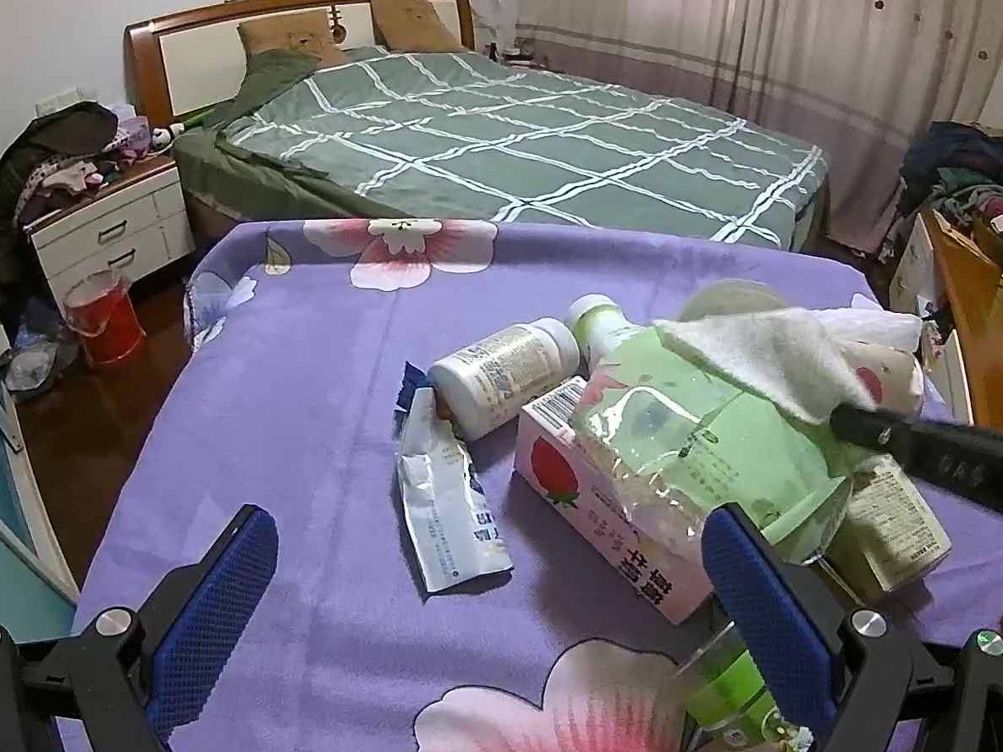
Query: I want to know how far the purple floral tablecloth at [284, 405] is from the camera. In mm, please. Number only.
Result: 307
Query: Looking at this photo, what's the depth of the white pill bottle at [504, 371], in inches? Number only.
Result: 10.9
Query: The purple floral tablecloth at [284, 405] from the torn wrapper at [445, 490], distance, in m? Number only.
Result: 0.123
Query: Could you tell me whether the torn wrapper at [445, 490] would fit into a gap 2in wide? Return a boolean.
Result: true
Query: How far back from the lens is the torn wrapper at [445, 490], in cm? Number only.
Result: 25.2
